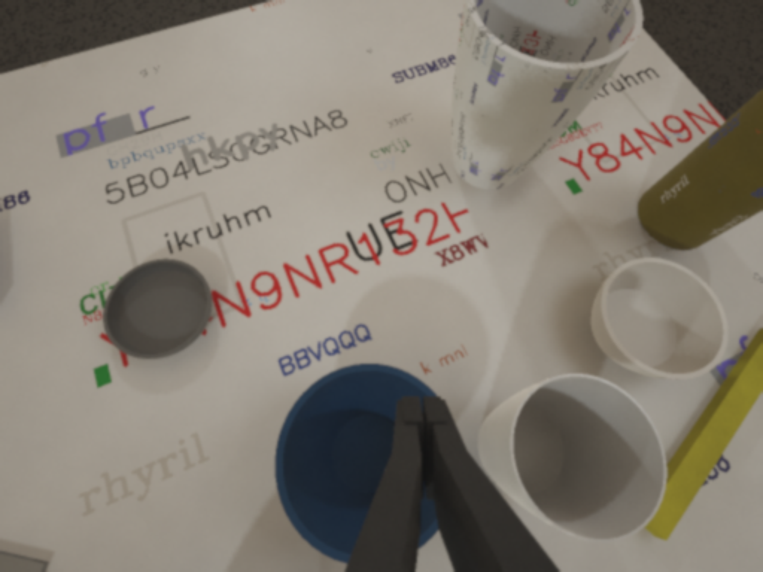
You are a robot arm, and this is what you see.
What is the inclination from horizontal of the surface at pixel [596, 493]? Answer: 85 degrees
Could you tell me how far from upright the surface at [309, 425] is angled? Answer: 24 degrees
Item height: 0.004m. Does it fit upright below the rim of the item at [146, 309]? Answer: yes
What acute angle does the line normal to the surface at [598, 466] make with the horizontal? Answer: 6 degrees
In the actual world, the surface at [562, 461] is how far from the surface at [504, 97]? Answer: 0.203m
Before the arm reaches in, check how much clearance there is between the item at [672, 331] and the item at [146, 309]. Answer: 0.238m
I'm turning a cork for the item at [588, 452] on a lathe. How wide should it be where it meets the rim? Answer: 0.061m
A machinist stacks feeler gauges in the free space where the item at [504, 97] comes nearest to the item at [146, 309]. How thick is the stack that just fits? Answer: 0.188m
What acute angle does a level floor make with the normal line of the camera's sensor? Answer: 70 degrees
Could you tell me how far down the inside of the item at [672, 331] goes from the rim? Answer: 0.027m
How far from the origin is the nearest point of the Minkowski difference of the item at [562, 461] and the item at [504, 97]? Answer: 0.133m
